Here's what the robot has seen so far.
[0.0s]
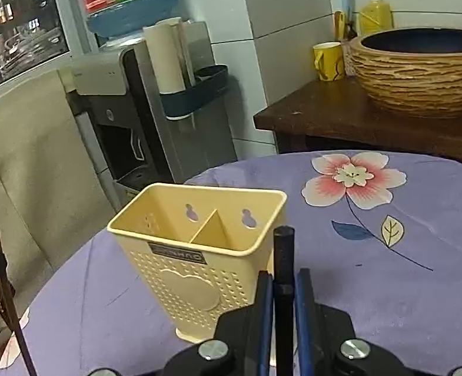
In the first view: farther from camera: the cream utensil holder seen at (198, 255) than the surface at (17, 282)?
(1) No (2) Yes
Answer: (1)
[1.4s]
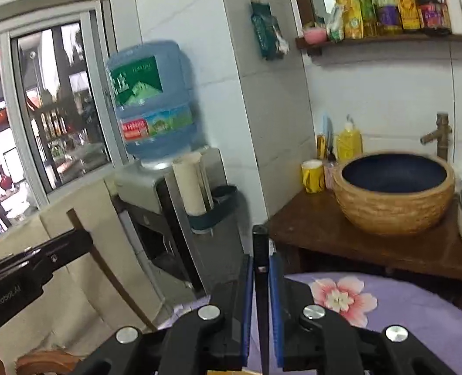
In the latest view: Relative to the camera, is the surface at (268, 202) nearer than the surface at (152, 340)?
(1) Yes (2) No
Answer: (2)
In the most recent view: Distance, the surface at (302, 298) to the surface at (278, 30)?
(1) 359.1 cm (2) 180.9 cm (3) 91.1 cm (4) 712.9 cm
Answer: (3)
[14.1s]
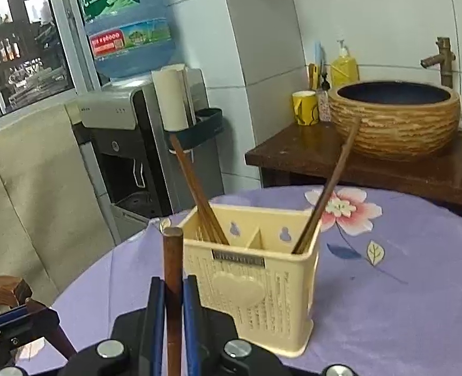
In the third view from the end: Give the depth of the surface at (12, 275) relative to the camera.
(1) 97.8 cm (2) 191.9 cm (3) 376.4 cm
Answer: (1)
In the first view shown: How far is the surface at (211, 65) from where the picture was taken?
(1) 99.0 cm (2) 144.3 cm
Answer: (1)
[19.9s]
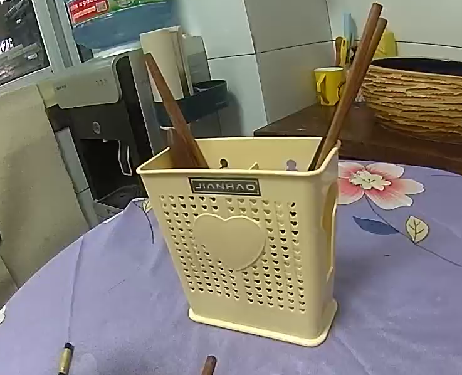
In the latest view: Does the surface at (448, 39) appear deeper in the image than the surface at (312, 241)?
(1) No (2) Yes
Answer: (2)
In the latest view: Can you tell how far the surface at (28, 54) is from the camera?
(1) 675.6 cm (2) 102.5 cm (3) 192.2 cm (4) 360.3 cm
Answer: (2)
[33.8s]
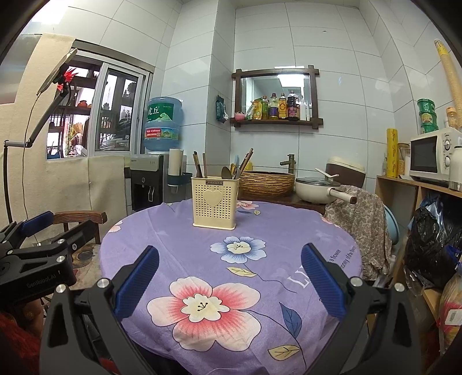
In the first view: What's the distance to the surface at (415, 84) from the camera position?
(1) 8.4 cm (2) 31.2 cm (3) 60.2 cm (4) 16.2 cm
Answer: (3)
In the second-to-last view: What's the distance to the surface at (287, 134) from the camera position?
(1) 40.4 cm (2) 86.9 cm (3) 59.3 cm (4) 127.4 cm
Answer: (2)
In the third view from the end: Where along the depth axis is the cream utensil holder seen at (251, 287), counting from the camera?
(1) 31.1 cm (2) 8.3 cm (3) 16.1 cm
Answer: (1)
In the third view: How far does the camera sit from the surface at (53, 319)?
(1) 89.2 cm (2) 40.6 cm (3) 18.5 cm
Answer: (3)
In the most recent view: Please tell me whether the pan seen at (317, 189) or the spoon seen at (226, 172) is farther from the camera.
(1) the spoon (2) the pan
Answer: (2)
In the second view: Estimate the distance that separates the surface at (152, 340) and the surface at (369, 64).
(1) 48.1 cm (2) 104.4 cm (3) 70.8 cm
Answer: (2)
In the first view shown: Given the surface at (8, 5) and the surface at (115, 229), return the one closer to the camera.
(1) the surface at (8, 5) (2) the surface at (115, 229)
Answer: (2)
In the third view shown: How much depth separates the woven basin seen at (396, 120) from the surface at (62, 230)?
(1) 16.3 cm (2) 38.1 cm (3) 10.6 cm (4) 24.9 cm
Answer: (2)
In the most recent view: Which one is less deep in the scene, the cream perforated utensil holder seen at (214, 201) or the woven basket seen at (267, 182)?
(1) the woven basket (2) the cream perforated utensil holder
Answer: (2)
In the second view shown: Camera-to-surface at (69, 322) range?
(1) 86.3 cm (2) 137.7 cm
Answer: (1)
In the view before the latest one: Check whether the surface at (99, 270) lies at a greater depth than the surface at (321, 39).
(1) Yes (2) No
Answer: (2)
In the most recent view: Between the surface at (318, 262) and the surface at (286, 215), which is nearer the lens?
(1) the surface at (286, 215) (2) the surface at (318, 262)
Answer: (2)
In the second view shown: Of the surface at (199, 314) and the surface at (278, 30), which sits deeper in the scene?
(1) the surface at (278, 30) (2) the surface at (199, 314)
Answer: (1)
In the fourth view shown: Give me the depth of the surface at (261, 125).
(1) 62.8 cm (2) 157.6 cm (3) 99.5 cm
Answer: (3)
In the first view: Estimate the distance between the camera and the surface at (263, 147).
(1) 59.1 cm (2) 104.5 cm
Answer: (2)
